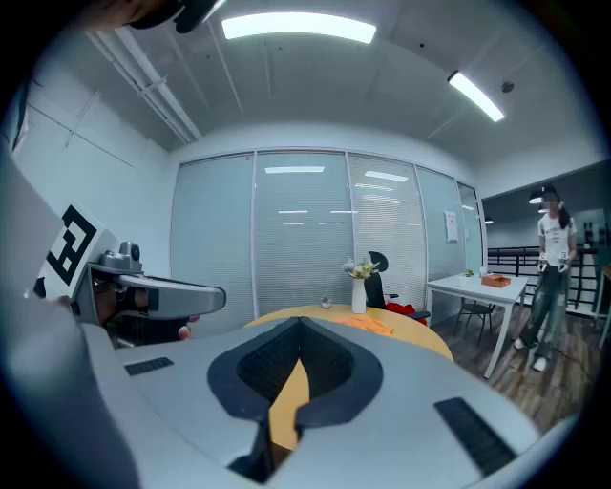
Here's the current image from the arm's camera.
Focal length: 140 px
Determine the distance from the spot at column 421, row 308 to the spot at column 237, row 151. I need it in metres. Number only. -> 3.11
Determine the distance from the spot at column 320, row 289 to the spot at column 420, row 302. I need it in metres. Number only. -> 1.44
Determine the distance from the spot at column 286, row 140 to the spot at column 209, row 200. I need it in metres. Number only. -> 1.15
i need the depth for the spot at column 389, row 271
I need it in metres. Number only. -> 1.54
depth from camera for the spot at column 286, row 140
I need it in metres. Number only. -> 1.51
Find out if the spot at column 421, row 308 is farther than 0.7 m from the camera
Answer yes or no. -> yes
